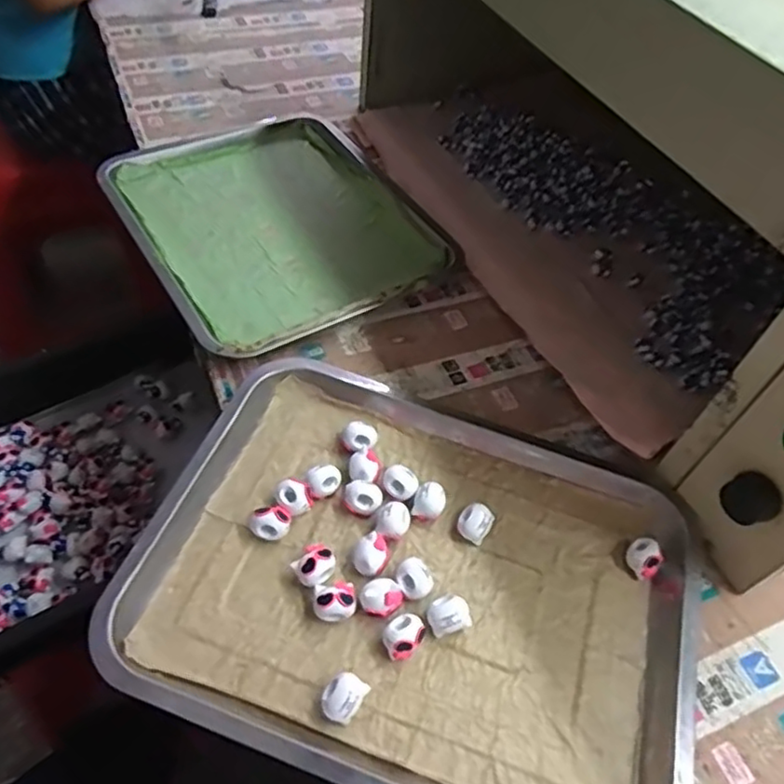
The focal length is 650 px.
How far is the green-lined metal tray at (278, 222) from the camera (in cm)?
64.3
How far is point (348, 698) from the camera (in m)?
0.362
